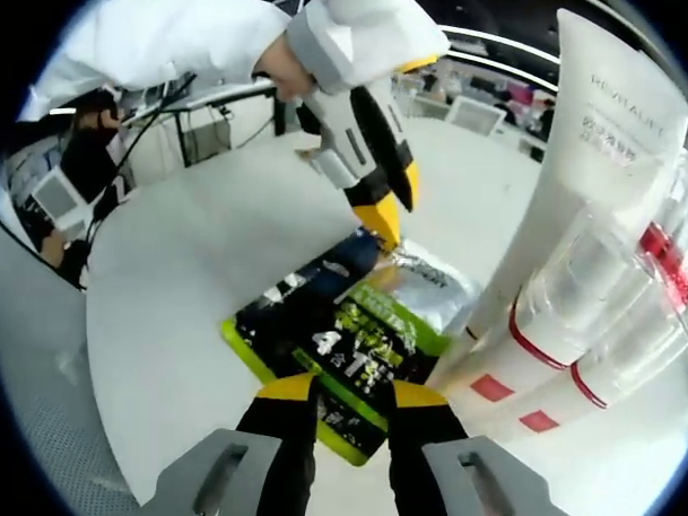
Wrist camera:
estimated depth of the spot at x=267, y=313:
14.7 centimetres.
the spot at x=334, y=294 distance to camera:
15.9 centimetres.
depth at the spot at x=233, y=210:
23.7 centimetres.
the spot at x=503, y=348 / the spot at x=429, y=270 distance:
12.7 centimetres.
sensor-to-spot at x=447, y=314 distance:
15.2 centimetres.
